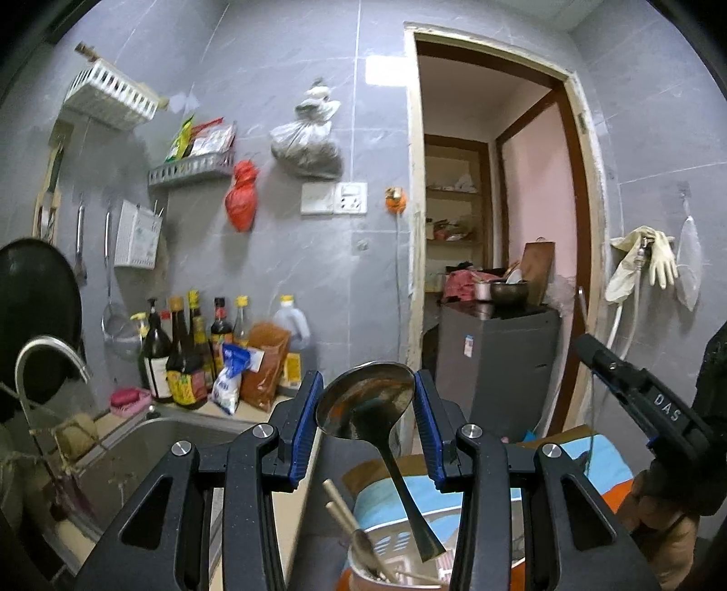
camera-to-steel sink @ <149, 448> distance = 43.6 centimetres
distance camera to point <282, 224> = 69.9 centimetres
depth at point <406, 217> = 70.9 centimetres
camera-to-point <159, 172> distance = 55.6 centimetres
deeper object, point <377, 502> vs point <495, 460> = Point <377, 502>
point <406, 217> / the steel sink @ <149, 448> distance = 87.2 centimetres
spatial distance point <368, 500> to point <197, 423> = 41.3 centimetres
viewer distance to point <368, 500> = 33.3 centimetres
